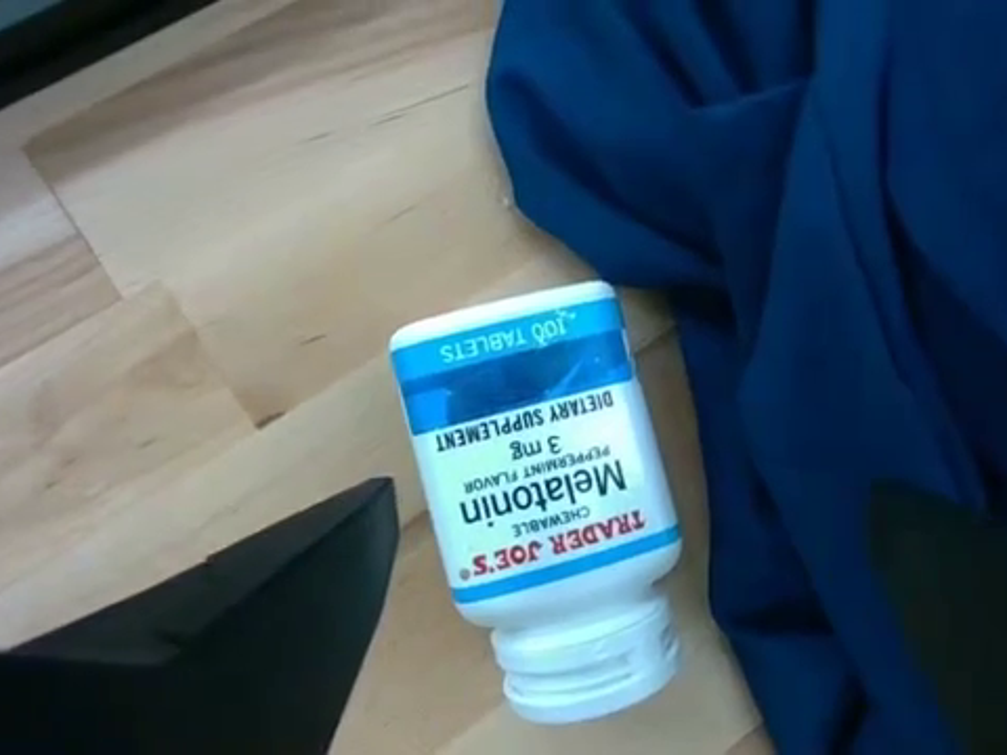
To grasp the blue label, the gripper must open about 4.4 cm.
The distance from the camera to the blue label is 13.0 cm.
